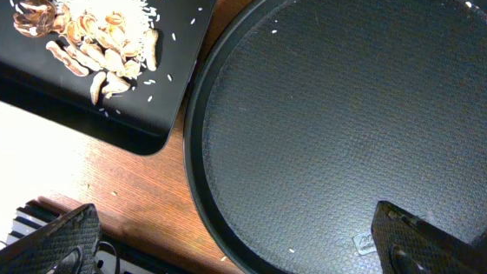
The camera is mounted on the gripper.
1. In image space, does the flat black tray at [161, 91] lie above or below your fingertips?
above
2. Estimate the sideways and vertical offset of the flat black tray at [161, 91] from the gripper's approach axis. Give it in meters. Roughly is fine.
left by 0.08, then down by 0.03
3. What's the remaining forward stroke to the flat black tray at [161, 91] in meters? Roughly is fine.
0.21
